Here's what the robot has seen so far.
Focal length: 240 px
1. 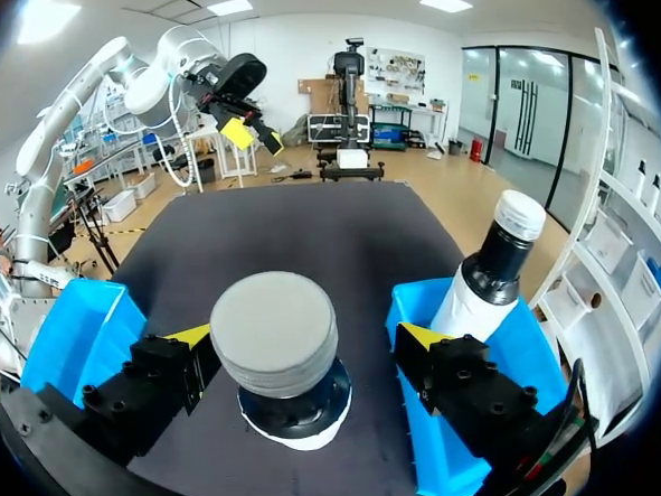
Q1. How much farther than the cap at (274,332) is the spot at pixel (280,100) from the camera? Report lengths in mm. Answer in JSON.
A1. {"result_mm": 3272}

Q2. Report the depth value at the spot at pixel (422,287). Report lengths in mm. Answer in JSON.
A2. {"result_mm": 244}

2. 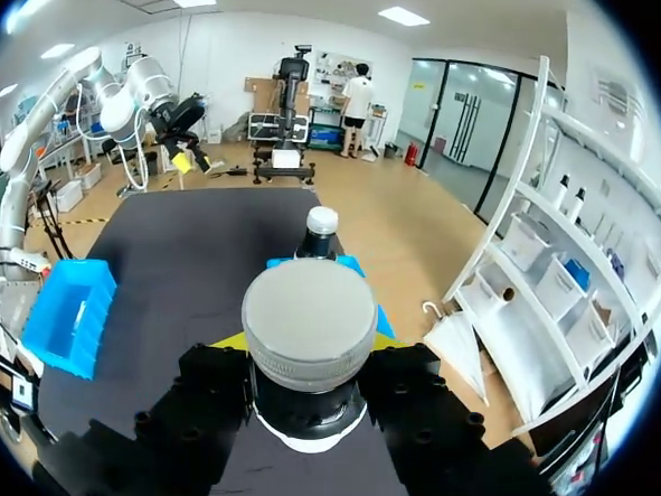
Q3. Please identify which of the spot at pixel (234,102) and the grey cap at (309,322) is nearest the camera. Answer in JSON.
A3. {"result": "grey cap at (309,322)"}

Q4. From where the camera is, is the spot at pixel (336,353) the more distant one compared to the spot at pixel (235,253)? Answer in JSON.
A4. {"result": false}

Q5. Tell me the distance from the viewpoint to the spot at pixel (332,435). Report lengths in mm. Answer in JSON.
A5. {"result_mm": 91}

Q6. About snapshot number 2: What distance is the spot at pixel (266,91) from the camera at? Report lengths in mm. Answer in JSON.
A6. {"result_mm": 3082}

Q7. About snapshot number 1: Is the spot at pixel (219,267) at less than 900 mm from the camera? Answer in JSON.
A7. {"result": true}

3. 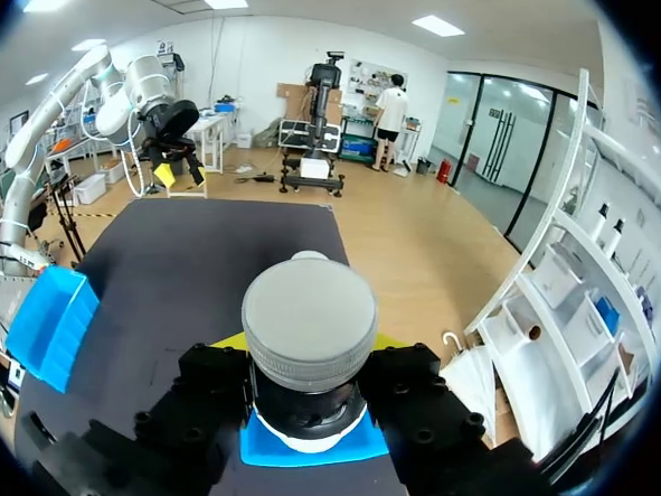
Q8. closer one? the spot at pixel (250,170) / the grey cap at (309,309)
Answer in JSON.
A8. {"result": "grey cap at (309,309)"}

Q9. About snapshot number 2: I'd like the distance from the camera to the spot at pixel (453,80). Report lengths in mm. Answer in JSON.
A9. {"result_mm": 2855}

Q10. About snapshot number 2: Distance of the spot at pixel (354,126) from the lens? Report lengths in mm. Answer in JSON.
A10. {"result_mm": 3498}

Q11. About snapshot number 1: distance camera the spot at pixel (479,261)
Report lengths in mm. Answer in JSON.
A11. {"result_mm": 158}

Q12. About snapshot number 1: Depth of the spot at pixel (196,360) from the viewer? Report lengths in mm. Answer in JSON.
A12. {"result_mm": 72}

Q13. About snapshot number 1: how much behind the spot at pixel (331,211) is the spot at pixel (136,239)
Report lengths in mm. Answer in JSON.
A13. {"result_mm": 1115}

